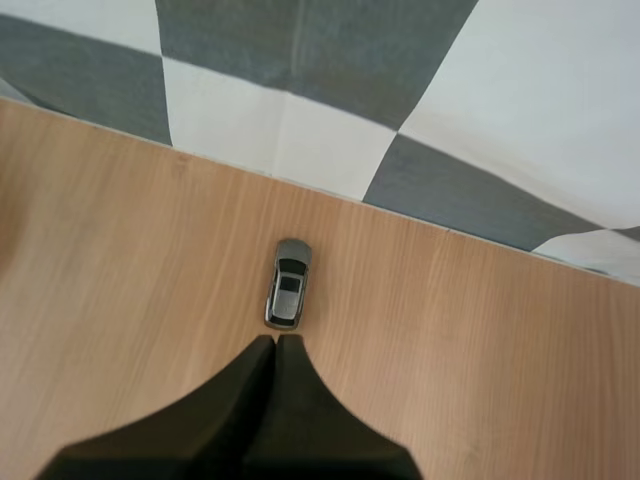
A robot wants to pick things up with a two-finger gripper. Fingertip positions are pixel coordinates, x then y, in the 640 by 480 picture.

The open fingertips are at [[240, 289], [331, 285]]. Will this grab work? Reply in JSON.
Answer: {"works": true}

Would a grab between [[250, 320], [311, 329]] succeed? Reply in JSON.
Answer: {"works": true}

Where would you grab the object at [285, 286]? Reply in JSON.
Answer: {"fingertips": [[255, 279], [318, 291]]}

